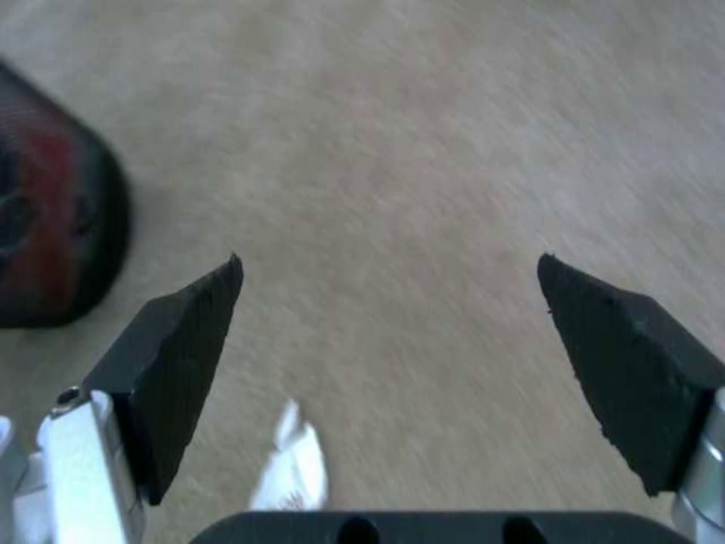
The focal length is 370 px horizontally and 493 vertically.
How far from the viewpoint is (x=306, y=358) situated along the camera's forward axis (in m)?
0.33

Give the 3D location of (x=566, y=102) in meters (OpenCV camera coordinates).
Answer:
(0.200, -0.121, 0.353)

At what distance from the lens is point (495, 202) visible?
33.3 centimetres

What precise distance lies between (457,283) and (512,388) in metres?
0.08

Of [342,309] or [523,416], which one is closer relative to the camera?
[523,416]

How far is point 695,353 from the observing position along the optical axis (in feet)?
0.26

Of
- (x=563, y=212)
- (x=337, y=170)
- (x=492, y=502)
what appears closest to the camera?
(x=492, y=502)

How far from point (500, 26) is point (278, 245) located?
31.3cm

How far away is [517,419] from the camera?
0.26 meters

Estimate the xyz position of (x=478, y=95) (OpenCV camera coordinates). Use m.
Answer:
(0.126, -0.138, 0.389)

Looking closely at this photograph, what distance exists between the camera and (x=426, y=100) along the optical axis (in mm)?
407

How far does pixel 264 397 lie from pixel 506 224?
0.793 ft

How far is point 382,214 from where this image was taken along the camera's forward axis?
1.193 feet

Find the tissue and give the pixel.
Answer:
(292, 468)

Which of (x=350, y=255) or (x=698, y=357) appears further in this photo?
(x=350, y=255)

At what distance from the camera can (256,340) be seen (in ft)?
1.15

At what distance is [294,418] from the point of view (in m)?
0.31

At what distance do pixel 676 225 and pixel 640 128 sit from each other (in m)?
0.08
